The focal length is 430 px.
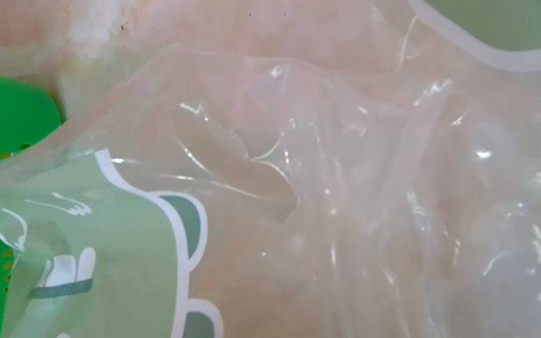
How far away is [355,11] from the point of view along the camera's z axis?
0.497 feet

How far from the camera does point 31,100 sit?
283mm

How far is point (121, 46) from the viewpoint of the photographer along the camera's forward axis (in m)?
0.250

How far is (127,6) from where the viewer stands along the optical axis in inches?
9.50

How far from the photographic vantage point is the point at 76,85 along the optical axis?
28.8cm

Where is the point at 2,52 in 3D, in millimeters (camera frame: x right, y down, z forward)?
(-233, -95, 367)

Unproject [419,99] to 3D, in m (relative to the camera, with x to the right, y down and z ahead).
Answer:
(0.050, -0.022, 0.140)

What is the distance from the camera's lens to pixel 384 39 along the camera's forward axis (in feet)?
0.478

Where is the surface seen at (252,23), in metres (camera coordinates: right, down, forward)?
(-0.008, -0.059, 0.183)

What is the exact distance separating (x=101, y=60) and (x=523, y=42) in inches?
9.16

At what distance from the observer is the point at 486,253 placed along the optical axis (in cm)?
13.2

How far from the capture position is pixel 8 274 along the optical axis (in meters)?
0.268

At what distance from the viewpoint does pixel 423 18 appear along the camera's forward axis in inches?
5.37

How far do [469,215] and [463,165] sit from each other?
15mm

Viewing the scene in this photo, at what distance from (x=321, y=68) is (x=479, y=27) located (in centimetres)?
5.6
